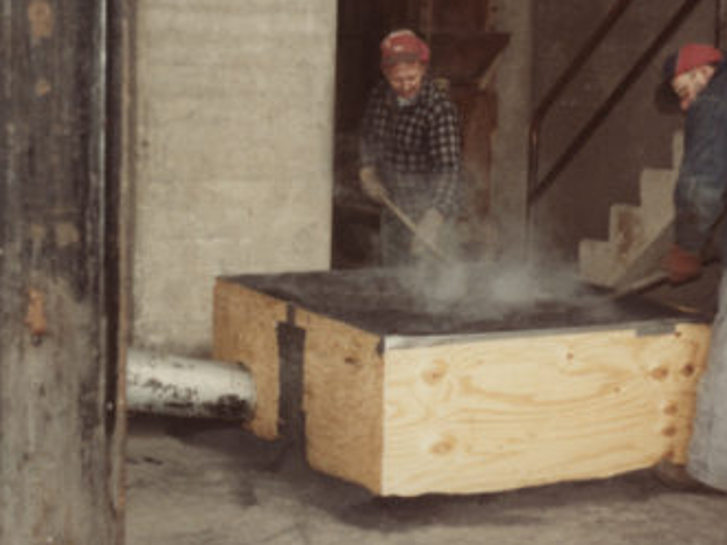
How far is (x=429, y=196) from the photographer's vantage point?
8028 millimetres

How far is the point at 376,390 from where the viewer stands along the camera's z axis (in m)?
5.64

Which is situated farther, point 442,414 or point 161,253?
point 161,253

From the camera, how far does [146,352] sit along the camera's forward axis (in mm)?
6790

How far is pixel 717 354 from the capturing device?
630 cm

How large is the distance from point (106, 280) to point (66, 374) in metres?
0.28

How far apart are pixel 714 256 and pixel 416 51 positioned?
74.4 inches

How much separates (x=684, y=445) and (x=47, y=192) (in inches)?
144

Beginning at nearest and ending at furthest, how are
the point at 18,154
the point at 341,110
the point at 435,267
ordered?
the point at 18,154
the point at 435,267
the point at 341,110

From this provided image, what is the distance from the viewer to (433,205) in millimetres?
7953

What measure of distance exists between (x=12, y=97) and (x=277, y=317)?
9.49ft

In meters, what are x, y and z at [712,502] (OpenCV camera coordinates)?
(1.49, 0.98, 6.29)

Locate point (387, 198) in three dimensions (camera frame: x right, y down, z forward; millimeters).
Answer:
(134, -412, 8050)

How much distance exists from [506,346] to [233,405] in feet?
4.83

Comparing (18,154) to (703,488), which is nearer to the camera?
(18,154)

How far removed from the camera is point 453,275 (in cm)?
733

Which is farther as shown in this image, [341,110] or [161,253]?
[341,110]

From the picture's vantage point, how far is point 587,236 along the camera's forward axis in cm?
1333

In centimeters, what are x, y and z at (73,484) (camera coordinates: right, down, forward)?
(-79, 58, 393)

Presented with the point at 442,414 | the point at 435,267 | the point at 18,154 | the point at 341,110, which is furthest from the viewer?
the point at 341,110

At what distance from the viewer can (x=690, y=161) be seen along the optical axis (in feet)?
20.6

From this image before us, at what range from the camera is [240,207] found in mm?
8032

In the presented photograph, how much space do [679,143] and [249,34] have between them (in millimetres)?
2674
